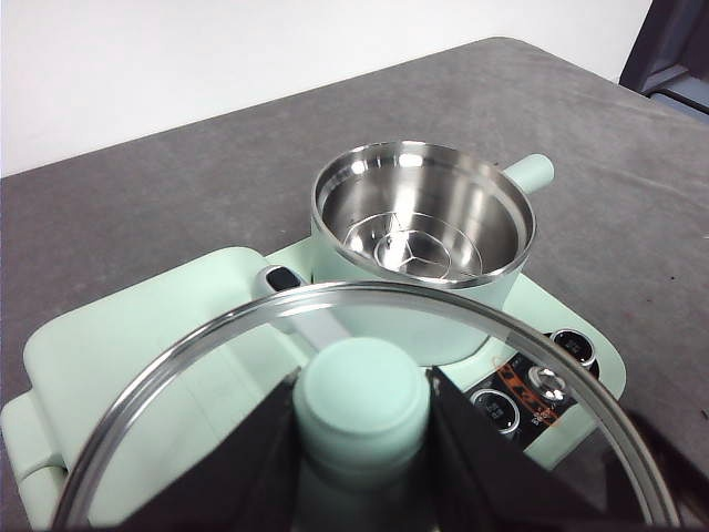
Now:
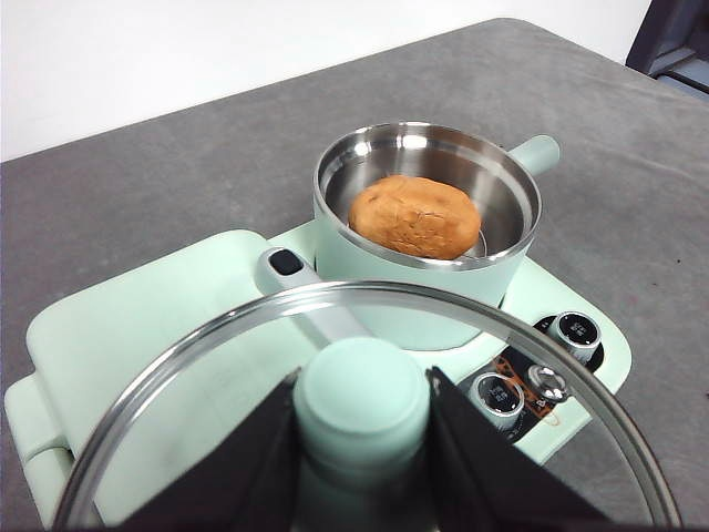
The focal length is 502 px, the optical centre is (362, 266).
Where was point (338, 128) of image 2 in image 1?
[335, 145]
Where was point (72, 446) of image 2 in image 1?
[67, 460]
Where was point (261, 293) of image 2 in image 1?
hidden
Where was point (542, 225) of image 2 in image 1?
[537, 242]
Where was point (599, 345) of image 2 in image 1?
[594, 362]
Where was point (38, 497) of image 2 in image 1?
[31, 514]
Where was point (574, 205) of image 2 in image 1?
[569, 222]
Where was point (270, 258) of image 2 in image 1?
[268, 276]
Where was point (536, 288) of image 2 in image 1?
[531, 305]
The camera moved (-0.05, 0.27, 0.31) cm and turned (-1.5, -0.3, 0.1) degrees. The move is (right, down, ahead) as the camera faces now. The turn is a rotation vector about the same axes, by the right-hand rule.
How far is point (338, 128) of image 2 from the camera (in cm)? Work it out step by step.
Same point in image 1: (335, 145)
Lens distortion: small
With the camera's turn undone = (335, 145) rotated by (1.5, 0.3, -0.1) degrees = (337, 131)
Parallax in y = 131 - 128 = 3 px, too small to triangulate
Depth by eye ≈ 64.6 cm
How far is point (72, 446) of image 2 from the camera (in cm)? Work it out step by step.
Same point in image 1: (67, 460)
Lens distortion: small
With the camera's turn undone = (67, 460) rotated by (1.5, 0.3, -0.1) degrees = (74, 445)
Parallax in x = 74 - 72 = 2 px, too small to triangulate
Depth by eye ≈ 26.6 cm
